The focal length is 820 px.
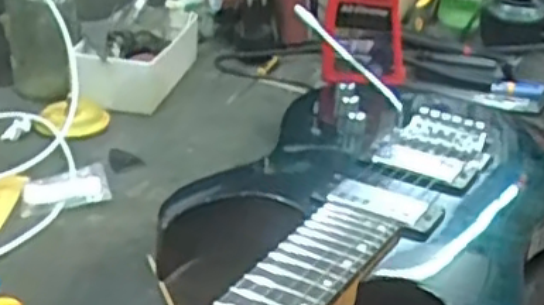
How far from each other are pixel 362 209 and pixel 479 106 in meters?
0.385

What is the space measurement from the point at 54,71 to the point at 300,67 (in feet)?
1.021

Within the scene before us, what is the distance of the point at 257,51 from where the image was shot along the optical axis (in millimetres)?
1043

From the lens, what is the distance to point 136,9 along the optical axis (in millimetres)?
1010

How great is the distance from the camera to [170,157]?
0.787 metres

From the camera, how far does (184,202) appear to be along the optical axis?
579 millimetres

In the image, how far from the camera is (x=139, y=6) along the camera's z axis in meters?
1.010

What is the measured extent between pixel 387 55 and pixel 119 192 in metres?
0.388

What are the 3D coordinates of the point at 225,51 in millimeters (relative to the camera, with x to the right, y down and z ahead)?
(-59, -129, 1049)

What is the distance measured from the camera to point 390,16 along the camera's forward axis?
960 millimetres

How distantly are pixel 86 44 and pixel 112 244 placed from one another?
0.301 m

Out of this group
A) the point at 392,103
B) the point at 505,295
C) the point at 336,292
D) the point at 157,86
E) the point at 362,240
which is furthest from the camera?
the point at 157,86

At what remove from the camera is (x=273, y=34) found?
1.033 metres

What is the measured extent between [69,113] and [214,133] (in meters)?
0.140

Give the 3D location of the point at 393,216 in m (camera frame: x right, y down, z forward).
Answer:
(0.086, 0.045, 0.573)

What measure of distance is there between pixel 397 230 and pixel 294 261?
0.295 feet

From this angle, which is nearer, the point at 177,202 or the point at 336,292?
the point at 336,292

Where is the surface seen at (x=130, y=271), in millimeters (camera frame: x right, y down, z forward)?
(-106, 90, 628)

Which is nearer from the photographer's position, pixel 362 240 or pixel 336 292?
pixel 336 292

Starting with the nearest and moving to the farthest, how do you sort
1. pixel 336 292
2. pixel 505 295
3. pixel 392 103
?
pixel 336 292 < pixel 505 295 < pixel 392 103

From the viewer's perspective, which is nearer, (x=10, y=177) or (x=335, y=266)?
(x=335, y=266)

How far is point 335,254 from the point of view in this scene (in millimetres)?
515

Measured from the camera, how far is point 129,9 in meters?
1.023
